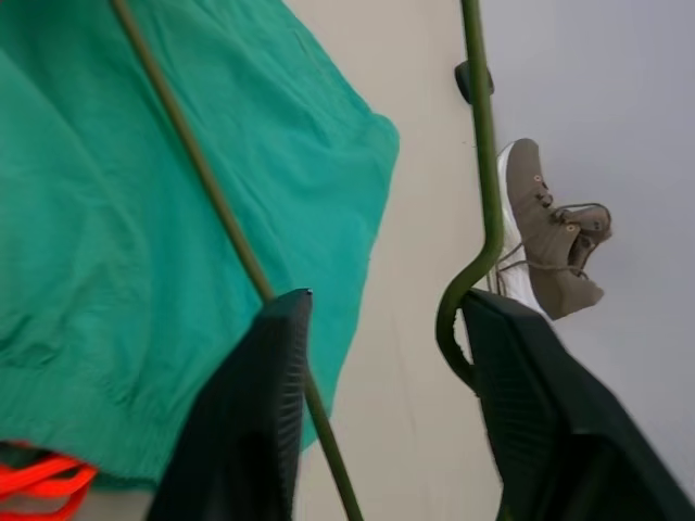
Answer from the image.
(1) Estimate how far from the lens the spot at pixel (28, 430) is. Answer in inches. Use a full sentence.
Solution: Along the camera's viewing axis, the spot at pixel (28, 430) is 5.4 inches out.
(2) As seen in the photo, which lies farther from the camera: the spot at pixel (255, 169) or the spot at pixel (301, 339)? Use a full sentence.
Solution: Checking the spot at pixel (255, 169) against the spot at pixel (301, 339), the farther from the camera turns out to be the spot at pixel (255, 169).
(3) closer to camera: the spot at pixel (548, 347) or the spot at pixel (105, 427)? Use a full sentence.
Solution: In the comparison between the spot at pixel (548, 347) and the spot at pixel (105, 427), the closer to the camera is the spot at pixel (548, 347).
(4) Is it the spot at pixel (274, 136) or the spot at pixel (33, 173) that's closer to the camera? Use a full sentence.
Solution: When the spot at pixel (274, 136) and the spot at pixel (33, 173) are compared by distance to the camera, the closer is the spot at pixel (33, 173).
(5) Not the pixel distance, the real one: how far is the spot at pixel (255, 169) from the spot at pixel (274, 136), in inches? Use a full sentence.
Solution: The spot at pixel (255, 169) and the spot at pixel (274, 136) sit about 1.4 inches from each other.
